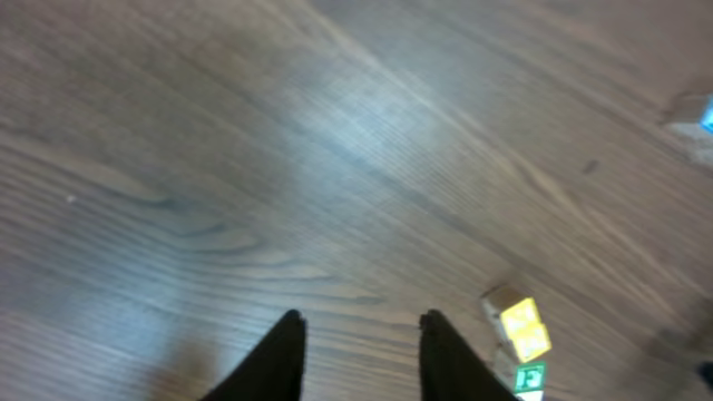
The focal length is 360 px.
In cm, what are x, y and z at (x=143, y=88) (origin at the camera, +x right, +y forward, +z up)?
(-13.9, 23.2, 7.3)

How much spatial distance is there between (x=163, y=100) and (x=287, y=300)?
0.169 m

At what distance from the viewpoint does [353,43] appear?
0.256m

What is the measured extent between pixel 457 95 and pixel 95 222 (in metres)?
0.276

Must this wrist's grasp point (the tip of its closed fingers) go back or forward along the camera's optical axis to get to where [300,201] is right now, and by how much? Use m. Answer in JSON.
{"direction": "forward", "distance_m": 0.176}

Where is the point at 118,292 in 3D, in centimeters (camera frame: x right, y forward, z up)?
(-17.1, 25.6, -6.5)

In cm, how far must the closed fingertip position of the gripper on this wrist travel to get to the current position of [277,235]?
18.8

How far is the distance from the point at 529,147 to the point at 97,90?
321 mm

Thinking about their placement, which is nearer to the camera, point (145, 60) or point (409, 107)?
point (145, 60)

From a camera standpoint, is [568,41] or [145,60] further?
[568,41]

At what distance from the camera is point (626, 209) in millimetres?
346

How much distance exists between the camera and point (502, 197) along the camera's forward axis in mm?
311

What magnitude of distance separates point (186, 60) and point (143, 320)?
0.616ft

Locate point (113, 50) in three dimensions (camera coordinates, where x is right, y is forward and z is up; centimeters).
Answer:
(-15.3, 22.4, 9.4)

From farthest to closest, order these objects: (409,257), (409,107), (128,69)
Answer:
(409,257) > (409,107) > (128,69)

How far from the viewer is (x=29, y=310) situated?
24.5 centimetres

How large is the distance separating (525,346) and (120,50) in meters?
0.380

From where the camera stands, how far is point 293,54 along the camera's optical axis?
0.814 ft

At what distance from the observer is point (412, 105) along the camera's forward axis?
0.903ft

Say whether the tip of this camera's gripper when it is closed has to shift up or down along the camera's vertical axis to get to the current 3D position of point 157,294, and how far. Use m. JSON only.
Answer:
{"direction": "down", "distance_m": 0.034}

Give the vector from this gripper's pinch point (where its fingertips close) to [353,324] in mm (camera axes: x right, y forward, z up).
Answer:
(-3, 210, -70)

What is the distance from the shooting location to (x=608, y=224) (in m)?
0.345

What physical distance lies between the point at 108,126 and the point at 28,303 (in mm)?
135

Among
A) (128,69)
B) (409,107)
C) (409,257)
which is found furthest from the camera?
(409,257)

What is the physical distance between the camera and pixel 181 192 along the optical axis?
251mm

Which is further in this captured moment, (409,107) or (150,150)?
(409,107)

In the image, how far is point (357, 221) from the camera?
11.23 inches
